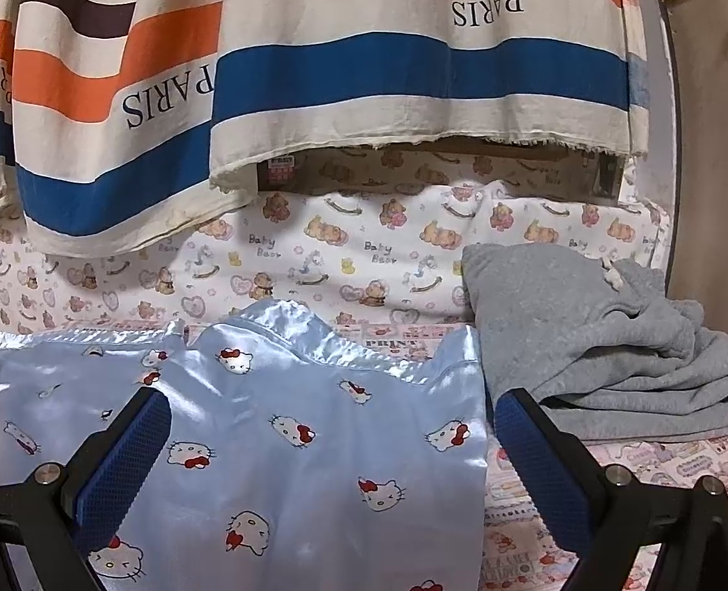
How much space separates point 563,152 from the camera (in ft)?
1.60

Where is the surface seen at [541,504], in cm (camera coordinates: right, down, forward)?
(4.4, 5.1, 7.8)

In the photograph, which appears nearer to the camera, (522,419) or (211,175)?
(522,419)

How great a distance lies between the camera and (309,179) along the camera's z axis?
45.1 centimetres

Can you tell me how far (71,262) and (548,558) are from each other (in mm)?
604

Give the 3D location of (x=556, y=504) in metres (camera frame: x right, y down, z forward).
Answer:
(0.044, 0.048, 0.072)

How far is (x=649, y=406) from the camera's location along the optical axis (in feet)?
0.76

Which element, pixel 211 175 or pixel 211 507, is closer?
pixel 211 507

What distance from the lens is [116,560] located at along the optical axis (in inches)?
5.34

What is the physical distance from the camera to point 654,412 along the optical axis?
231 millimetres

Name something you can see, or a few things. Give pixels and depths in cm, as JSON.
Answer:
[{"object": "pants", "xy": [270, 460], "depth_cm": 22.2}]

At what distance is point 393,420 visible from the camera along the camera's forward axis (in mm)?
276

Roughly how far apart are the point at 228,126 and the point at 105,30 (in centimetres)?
28.1

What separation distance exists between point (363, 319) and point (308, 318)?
0.352 feet

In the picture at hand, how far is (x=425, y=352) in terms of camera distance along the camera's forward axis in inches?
15.16

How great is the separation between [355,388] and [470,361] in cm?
9.5

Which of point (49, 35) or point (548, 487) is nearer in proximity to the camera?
point (548, 487)

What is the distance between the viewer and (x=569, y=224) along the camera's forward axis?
431 mm
